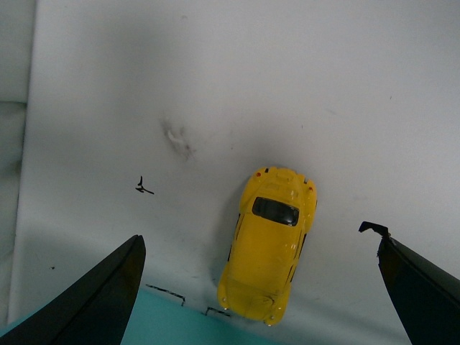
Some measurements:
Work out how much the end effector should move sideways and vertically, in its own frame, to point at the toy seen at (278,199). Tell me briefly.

Shift 0.8 inches to the right and 1.0 inches down.

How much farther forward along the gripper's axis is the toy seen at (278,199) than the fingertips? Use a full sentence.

The toy seen at (278,199) lies ahead of the gripper tips, along the gripper axis, by 2.4 inches.

